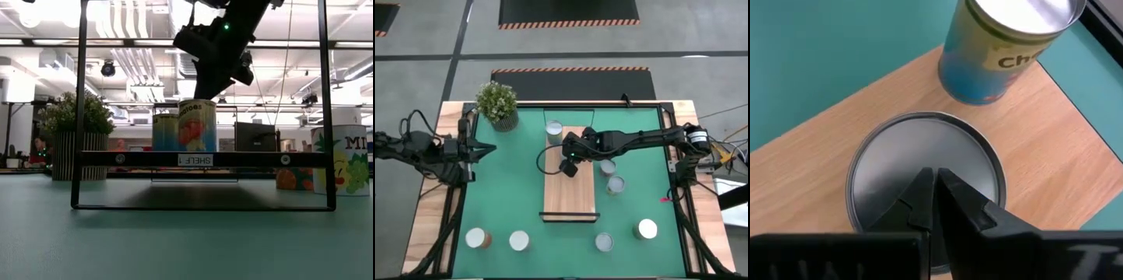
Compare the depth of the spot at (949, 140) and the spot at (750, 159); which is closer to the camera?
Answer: Of the two, the spot at (949, 140) and the spot at (750, 159), the one nearest the camera is the spot at (949, 140).
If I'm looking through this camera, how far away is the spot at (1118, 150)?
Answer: From where the picture was taken, the spot at (1118, 150) is about 11.2 inches away.
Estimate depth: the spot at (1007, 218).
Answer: Measured from the camera, the spot at (1007, 218) is 2.7 inches away.
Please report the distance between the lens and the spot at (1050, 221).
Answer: The photo places the spot at (1050, 221) at a depth of 8.2 inches.
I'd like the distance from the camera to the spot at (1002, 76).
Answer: In this image, the depth of the spot at (1002, 76) is roughly 6.7 inches.
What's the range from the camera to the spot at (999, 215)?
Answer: The spot at (999, 215) sits 2.7 inches from the camera.
